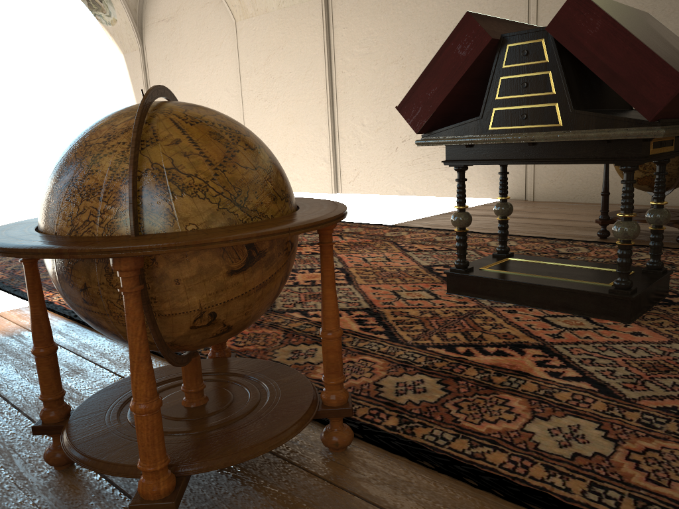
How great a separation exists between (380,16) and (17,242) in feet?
37.0

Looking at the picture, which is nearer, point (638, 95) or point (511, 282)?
point (638, 95)

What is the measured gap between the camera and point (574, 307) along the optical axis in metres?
3.81

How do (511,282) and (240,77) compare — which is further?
(240,77)

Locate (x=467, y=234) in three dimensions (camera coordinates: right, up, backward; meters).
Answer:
(1.52, 0.37, -6.99)

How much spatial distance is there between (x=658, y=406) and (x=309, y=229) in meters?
1.79

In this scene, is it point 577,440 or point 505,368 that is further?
point 505,368

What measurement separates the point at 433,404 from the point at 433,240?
4229 millimetres

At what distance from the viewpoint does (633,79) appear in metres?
3.14

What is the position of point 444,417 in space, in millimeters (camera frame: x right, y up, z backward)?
(453, -654, -2534)

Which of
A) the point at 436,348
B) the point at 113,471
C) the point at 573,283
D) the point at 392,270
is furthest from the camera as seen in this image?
the point at 392,270

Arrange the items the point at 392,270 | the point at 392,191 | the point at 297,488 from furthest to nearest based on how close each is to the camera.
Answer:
the point at 392,191 > the point at 392,270 > the point at 297,488

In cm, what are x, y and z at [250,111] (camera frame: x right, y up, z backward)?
(-225, 391, -1486)

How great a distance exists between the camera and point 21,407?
115 inches

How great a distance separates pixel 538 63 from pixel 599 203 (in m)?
6.43

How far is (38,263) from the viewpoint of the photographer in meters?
6.62

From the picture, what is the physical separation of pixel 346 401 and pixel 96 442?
918mm

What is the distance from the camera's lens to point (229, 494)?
2.11 meters

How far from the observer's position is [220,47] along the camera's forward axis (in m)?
15.3

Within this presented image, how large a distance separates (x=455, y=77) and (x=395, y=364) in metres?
1.96

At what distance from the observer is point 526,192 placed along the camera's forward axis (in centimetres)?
1028

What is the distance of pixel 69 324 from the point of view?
430cm

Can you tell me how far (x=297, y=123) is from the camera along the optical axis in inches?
542
